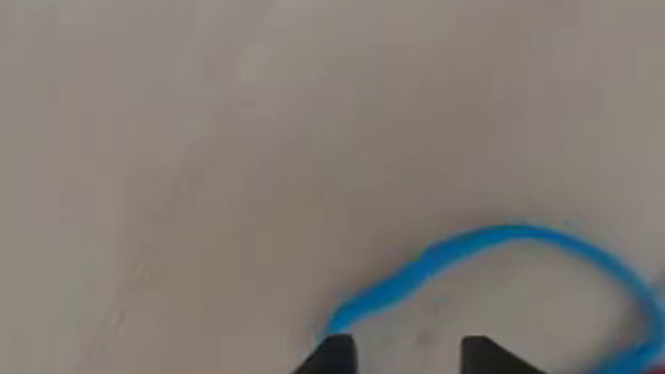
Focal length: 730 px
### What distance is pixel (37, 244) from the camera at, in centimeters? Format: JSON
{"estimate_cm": 15.0}

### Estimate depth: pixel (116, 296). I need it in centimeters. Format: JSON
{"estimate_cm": 15.0}

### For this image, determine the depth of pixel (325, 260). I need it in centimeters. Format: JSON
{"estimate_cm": 14.8}

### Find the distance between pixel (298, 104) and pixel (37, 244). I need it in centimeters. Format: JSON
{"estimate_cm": 6.1}

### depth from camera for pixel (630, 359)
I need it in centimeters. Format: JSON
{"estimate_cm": 14.8}

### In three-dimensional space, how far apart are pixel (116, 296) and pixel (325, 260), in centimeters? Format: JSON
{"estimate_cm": 4.4}

